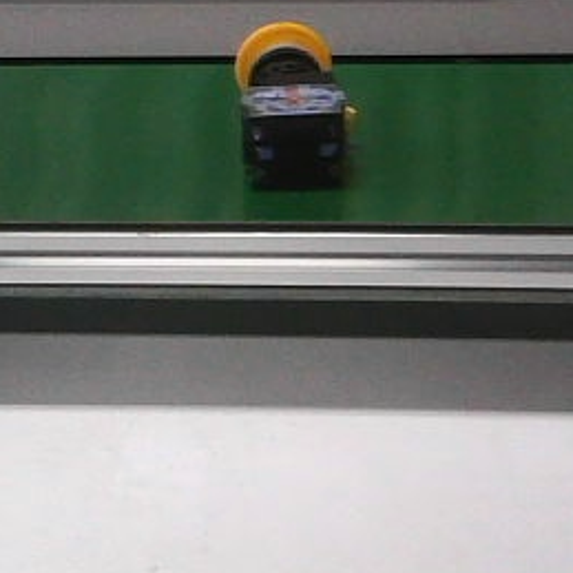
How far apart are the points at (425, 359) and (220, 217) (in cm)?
9.9
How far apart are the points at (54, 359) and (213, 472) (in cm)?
9.0
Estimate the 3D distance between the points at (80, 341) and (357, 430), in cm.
11.7
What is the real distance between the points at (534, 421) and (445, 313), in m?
0.07
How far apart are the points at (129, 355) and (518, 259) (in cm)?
15.1
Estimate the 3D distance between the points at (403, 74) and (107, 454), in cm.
21.0
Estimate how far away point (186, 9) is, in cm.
68.9
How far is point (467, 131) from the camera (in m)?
0.42
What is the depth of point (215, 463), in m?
0.35
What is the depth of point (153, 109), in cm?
44.5
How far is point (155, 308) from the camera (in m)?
0.44
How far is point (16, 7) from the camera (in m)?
0.69
